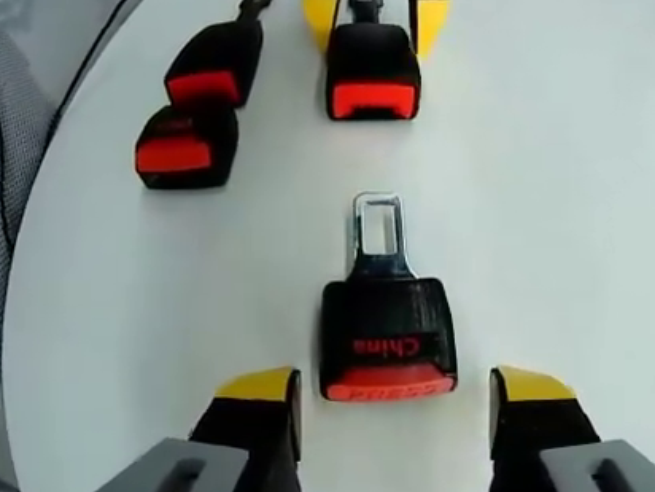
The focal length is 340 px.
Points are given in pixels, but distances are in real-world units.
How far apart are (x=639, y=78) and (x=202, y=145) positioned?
0.39m

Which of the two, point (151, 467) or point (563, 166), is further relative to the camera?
point (563, 166)

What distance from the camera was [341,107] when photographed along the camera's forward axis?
168 millimetres

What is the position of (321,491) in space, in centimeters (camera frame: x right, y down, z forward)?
(-0.7, 10.2, 11.4)

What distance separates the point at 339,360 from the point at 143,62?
270mm

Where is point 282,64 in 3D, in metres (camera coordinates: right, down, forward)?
(-0.034, -0.121, 0.204)

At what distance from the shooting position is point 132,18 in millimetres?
260

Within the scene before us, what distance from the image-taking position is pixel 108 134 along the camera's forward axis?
19.2cm

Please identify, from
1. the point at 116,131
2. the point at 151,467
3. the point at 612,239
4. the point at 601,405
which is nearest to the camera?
the point at 151,467

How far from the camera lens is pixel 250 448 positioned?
69 mm

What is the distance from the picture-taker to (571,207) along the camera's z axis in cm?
15.5

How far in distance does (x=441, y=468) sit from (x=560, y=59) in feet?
1.00

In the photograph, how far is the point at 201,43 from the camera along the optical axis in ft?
0.58

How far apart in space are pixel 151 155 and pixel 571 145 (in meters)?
0.25

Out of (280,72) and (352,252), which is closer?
(352,252)

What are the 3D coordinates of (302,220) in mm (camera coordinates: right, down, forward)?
(-12, -12, 160)

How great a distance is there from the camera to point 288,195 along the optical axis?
165mm

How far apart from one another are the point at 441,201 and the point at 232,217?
0.340 feet

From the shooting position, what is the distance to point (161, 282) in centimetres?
15.1

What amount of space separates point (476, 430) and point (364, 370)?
61 mm

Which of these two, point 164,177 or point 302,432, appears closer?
point 302,432

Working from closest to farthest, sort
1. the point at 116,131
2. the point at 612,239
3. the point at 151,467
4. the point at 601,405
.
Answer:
the point at 151,467 < the point at 601,405 < the point at 612,239 < the point at 116,131

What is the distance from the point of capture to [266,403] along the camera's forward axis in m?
0.09
